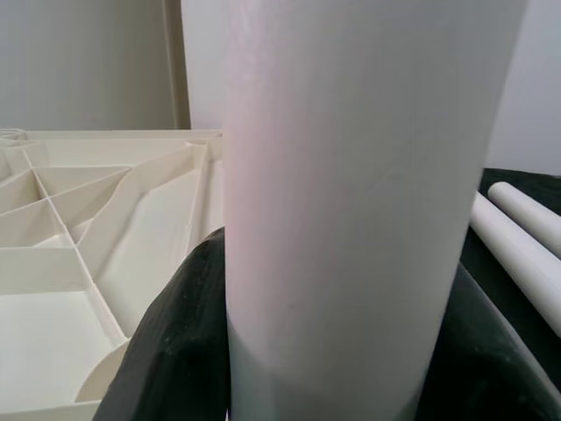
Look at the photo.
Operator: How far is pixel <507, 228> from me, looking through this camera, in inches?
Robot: approx. 11.8 in
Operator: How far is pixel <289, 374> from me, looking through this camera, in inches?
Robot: approx. 2.2 in
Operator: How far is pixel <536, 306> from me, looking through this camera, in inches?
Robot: approx. 9.4 in
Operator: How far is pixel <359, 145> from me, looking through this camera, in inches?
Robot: approx. 2.0 in
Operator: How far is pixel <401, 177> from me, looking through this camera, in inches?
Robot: approx. 2.1 in
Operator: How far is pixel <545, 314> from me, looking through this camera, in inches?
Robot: approx. 9.0 in
